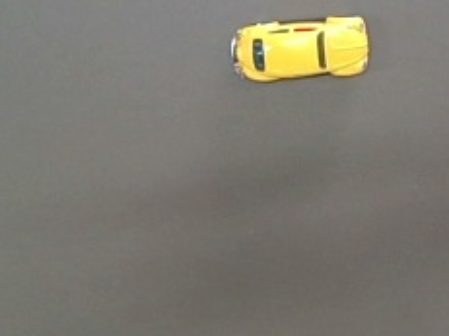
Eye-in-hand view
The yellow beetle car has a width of 46mm.
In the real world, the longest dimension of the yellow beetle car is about 109mm.
